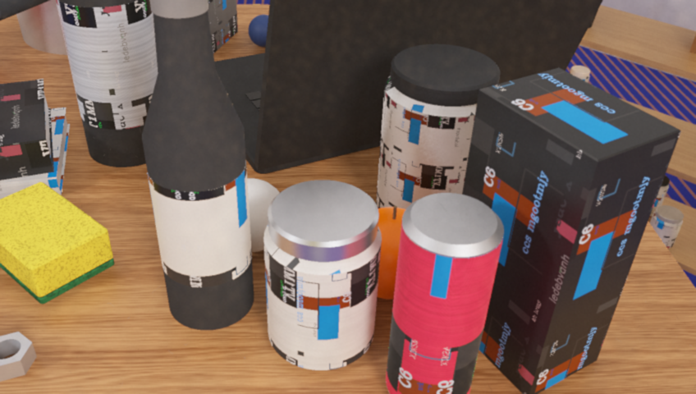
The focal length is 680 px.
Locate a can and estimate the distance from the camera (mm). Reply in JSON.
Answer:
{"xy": [441, 293], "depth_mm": 348}

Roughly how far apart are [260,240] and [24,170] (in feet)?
0.727

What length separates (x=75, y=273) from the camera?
0.485 metres

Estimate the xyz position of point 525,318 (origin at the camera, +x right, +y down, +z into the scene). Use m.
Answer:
(0.105, 0.072, 0.402)

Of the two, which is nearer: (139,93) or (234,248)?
(234,248)

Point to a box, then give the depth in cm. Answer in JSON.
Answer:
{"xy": [560, 216], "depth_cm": 35.3}

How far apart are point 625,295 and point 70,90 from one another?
0.593 meters

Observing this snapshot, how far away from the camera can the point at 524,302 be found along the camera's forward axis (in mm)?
399

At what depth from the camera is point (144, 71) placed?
1.911ft

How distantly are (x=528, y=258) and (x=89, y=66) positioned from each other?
1.287 feet

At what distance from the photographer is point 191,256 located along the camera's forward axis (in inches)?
16.66

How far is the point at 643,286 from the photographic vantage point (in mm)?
513

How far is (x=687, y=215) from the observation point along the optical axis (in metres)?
2.172

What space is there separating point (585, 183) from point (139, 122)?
40.9 cm

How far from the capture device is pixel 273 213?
0.394 m

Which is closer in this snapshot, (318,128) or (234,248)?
(234,248)

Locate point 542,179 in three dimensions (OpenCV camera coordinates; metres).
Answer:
(0.103, -0.009, 0.357)

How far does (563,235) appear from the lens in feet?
1.166

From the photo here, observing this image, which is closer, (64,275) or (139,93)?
(64,275)

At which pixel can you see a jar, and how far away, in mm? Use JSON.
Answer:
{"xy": [322, 273], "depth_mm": 383}

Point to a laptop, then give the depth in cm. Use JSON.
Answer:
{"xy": [354, 57], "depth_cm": 55.4}
